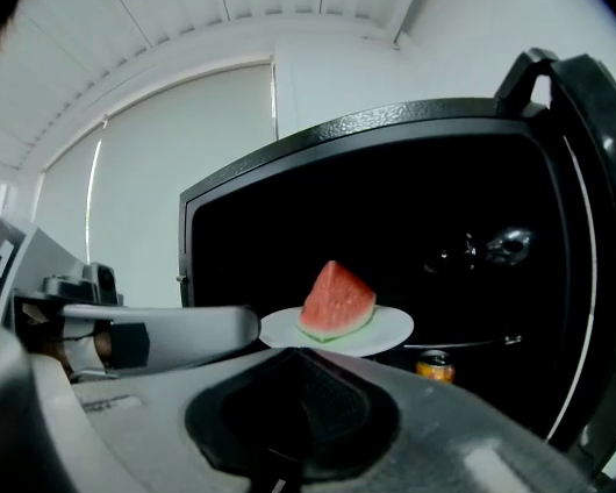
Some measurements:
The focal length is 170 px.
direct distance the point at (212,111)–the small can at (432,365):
157 centimetres
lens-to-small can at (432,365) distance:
19 centimetres
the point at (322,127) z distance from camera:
12 centimetres
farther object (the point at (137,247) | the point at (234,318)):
the point at (137,247)
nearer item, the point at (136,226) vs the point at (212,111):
the point at (136,226)
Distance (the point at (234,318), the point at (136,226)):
121 centimetres
